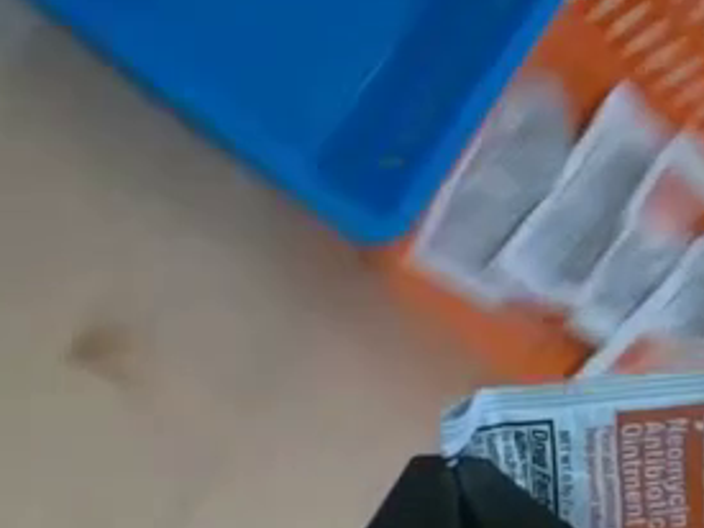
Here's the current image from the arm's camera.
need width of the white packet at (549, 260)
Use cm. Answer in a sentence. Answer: The physical width of the white packet at (549, 260) comes out to 2.2 centimeters.
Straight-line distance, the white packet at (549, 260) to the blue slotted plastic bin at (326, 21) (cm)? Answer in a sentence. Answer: The distance separating the white packet at (549, 260) and the blue slotted plastic bin at (326, 21) is roughly 8.4 centimeters.
